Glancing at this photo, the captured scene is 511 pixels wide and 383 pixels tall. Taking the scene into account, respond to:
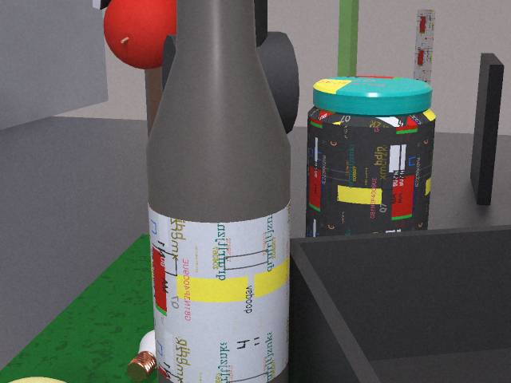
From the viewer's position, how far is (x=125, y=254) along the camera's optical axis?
0.545 m

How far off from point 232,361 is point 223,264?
0.044 m

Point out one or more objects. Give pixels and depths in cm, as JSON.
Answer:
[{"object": "jar", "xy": [369, 155], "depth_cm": 43.9}]

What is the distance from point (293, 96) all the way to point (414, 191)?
13.3cm

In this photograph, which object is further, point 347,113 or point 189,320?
point 347,113

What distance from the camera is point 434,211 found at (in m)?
3.210

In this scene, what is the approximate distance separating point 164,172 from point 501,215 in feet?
10.109

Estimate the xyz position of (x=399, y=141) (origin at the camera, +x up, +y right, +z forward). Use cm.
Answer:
(3.1, 8.9, 43.8)

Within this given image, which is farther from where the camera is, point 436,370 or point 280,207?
point 436,370

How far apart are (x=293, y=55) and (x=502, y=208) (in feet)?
10.117

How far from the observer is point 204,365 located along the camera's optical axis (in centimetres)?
29.3

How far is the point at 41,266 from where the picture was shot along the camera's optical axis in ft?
8.621

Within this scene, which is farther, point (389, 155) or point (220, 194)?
point (389, 155)

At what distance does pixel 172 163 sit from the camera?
0.891 feet

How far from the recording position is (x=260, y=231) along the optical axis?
0.281 metres

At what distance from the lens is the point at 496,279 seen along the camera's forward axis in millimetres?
387

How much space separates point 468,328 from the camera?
39.4 cm

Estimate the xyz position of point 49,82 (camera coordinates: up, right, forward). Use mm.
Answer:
(805, -1525, 5257)
